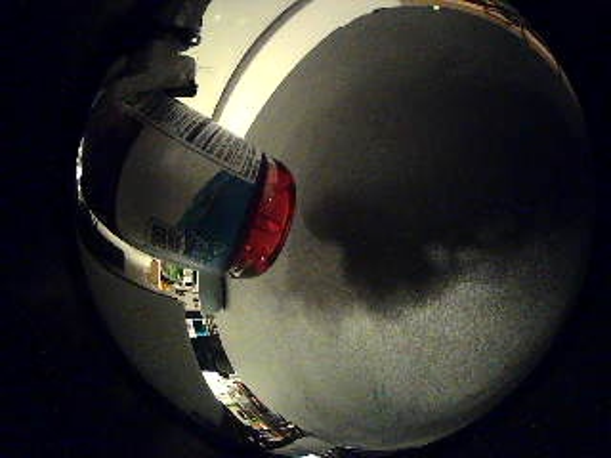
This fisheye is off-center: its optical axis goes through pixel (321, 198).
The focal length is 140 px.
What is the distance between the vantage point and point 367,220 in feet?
0.250

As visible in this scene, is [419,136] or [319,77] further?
[319,77]

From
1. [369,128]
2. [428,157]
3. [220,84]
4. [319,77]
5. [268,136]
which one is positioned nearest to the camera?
[428,157]

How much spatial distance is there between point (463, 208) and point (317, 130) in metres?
0.129

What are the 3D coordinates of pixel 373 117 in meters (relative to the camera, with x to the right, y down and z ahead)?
(0.029, -0.055, 0.091)

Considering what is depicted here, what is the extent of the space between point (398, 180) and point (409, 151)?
0.017 m

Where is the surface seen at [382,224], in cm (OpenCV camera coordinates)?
(2.6, 1.4, 7.0)

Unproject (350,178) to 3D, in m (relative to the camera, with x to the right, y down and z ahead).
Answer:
(0.012, -0.012, 0.091)

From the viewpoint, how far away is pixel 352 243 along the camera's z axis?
0.258ft

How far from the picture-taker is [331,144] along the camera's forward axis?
11.3cm

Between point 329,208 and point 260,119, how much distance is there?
0.392 metres

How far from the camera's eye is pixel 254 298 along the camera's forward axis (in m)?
0.143

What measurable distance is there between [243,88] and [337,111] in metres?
0.454

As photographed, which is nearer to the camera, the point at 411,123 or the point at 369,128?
the point at 411,123

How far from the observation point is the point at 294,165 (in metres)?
0.143

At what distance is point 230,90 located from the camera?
13.21 inches

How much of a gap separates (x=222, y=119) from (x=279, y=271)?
56.8cm

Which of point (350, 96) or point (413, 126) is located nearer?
point (413, 126)

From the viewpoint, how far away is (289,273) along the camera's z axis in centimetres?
10.8

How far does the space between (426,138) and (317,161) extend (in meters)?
0.082

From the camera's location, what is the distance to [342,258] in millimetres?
80

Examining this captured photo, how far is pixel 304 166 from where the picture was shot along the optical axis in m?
0.130

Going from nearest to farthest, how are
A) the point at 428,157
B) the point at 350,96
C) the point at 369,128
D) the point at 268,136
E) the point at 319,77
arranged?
the point at 428,157, the point at 369,128, the point at 350,96, the point at 319,77, the point at 268,136
